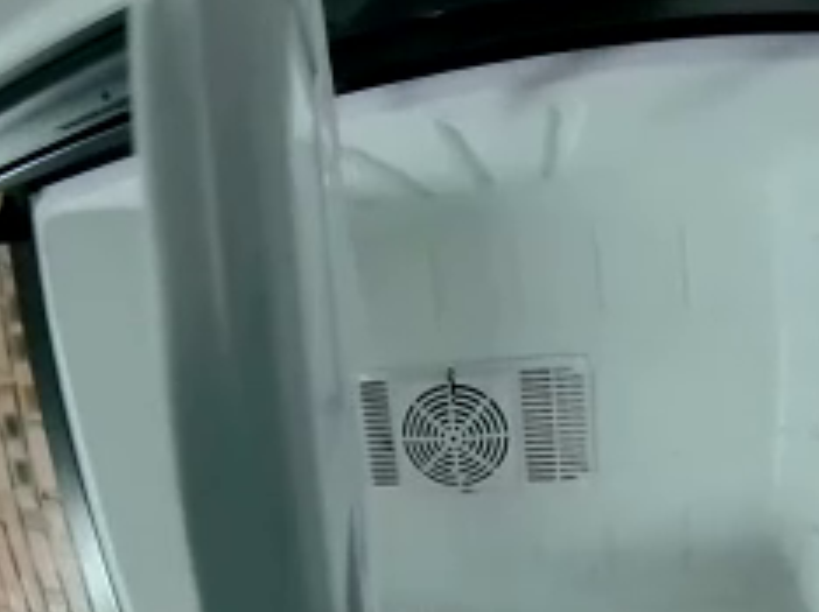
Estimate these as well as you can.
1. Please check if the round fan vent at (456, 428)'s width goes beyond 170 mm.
no
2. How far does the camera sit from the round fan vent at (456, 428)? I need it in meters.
0.400 m
